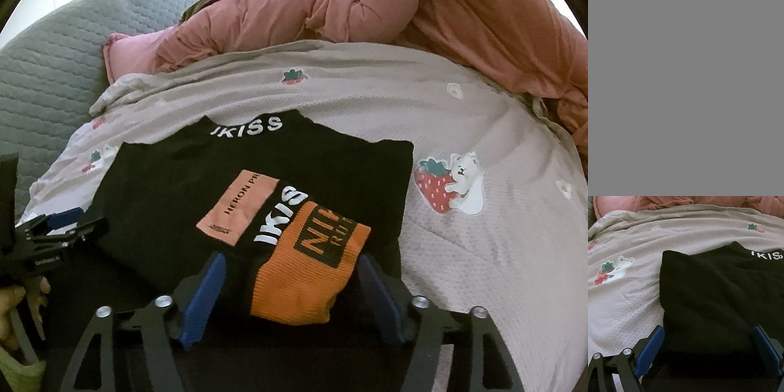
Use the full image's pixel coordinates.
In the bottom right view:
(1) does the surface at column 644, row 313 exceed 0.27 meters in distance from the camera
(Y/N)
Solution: N
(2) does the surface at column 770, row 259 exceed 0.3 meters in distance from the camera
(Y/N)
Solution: N
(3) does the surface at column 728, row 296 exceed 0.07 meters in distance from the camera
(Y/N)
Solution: Y
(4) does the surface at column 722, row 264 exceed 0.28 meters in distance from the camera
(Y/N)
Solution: N
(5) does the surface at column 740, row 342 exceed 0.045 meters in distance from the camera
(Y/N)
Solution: Y
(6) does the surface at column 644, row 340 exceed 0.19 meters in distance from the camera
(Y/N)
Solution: N
